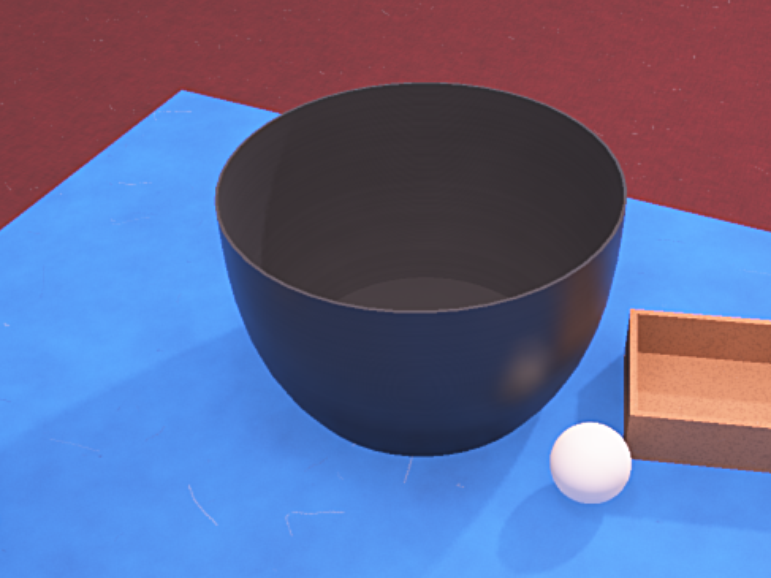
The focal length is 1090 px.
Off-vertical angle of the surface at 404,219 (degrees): 20 deg
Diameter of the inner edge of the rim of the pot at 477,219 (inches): 9 inches
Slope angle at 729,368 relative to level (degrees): 2 deg
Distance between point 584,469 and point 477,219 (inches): 9 inches
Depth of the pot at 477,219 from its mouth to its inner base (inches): 5 inches
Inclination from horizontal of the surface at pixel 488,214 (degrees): 74 deg
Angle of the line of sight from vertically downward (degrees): 51 deg
